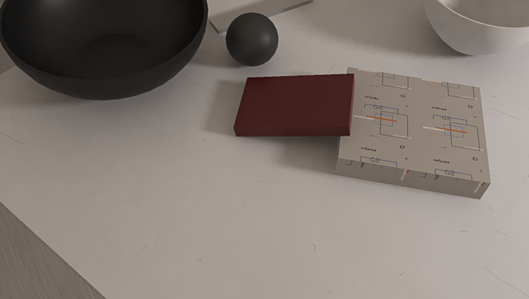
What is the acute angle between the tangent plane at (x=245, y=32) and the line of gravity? 53°.
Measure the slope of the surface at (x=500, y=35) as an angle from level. 82°.
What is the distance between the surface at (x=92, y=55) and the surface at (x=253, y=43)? 0.134 meters.
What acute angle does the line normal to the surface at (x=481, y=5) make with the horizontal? 42°.
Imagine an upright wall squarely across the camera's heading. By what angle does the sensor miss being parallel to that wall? 52°.
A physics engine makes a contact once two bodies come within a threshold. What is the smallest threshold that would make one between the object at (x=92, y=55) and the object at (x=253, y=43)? 0.019 meters.
